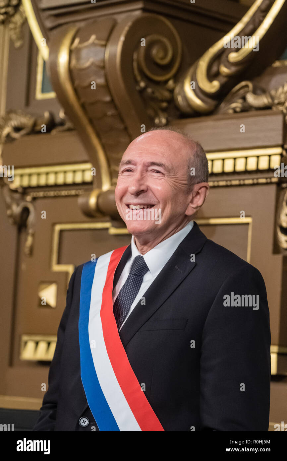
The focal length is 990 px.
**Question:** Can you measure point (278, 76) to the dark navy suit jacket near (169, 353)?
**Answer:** 3.5ft

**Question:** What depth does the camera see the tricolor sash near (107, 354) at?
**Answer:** I'd estimate 7.4ft.

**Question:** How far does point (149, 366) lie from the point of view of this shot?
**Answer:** That's 7.1ft.

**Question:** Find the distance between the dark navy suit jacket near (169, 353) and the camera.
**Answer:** Its depth is about 7.0ft.

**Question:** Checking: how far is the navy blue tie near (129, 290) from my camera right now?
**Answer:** Depth: 7.6ft.

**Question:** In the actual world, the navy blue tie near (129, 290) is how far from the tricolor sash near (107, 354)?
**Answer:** approx 0.5ft

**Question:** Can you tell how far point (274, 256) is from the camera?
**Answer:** It's roughly 9.0ft from the lens.

